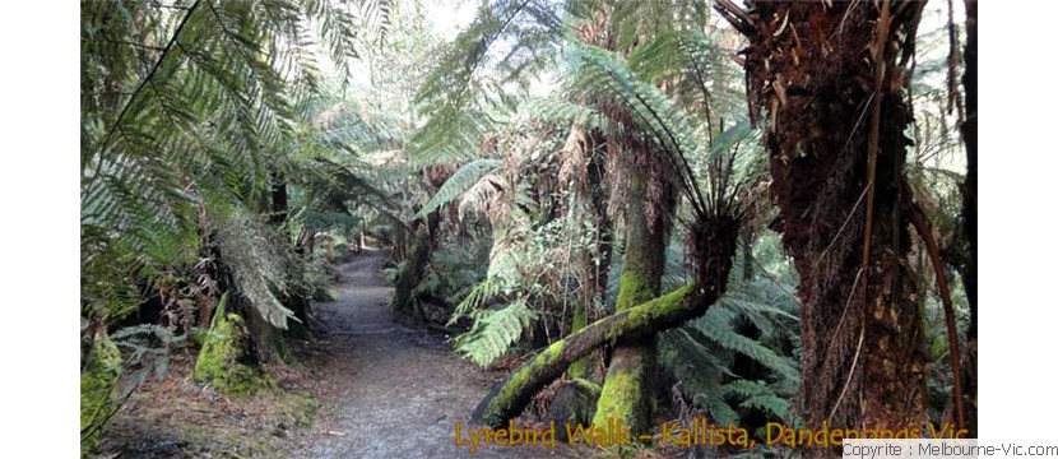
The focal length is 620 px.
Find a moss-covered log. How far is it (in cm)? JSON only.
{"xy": [584, 343], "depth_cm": 454.9}
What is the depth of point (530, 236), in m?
5.65
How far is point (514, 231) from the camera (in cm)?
567.3
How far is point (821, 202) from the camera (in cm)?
184.8
